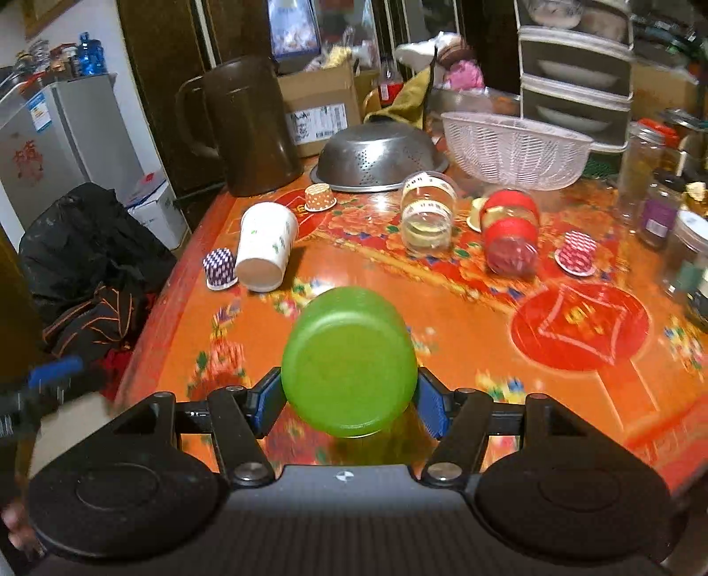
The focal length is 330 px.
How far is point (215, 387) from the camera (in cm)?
27.6
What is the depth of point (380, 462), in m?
0.206
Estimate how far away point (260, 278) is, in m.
0.342
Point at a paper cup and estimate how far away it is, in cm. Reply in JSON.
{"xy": [269, 227], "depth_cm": 34.5}
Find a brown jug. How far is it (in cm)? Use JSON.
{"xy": [242, 95], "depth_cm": 47.3}
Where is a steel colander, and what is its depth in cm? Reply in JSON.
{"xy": [372, 157], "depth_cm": 50.0}
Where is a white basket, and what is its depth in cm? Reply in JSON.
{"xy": [514, 153], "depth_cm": 36.5}
